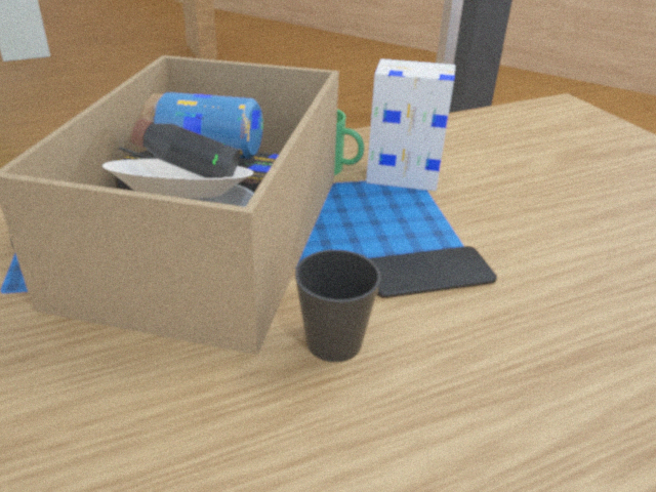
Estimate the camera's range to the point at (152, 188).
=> Approx. 23.3 inches
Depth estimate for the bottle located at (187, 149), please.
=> Approx. 24.9 inches
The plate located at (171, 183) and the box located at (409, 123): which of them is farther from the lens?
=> The box
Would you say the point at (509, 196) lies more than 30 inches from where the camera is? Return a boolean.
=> True
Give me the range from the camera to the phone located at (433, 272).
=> Approx. 28.5 inches
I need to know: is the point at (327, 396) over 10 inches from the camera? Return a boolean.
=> True
